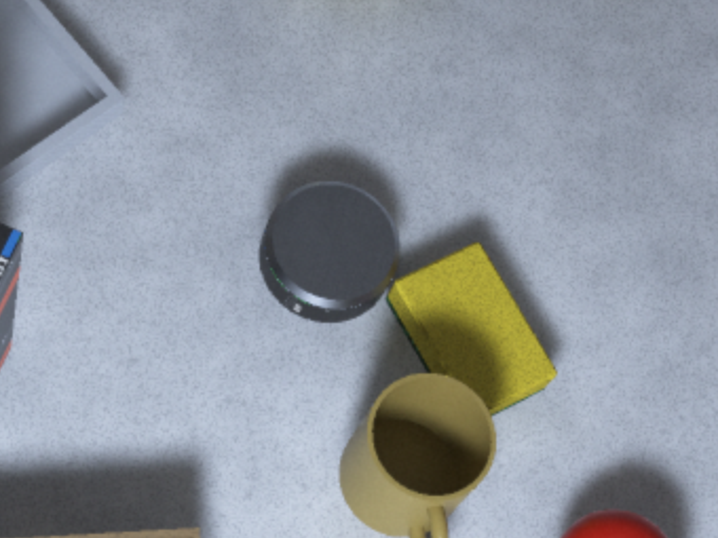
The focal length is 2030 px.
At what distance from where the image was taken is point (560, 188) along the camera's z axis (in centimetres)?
133.4

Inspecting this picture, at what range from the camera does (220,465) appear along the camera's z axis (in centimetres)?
122.2

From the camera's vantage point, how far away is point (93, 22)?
1312 millimetres

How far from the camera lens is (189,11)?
1.33 meters

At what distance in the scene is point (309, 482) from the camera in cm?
123.0
